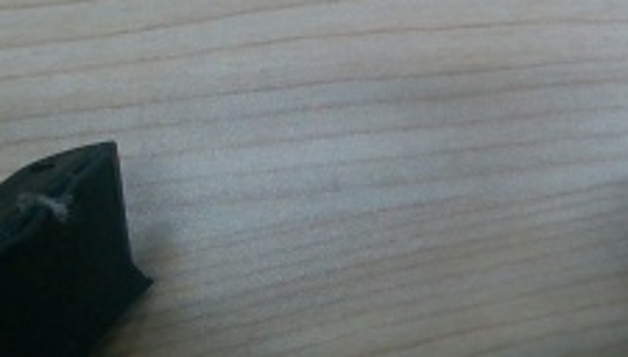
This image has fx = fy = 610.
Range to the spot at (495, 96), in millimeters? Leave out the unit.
109

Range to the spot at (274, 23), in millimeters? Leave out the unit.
119

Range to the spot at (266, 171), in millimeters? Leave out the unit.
107

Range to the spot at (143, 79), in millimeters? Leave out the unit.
116

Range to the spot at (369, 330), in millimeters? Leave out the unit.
96

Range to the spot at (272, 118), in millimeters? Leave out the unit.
111

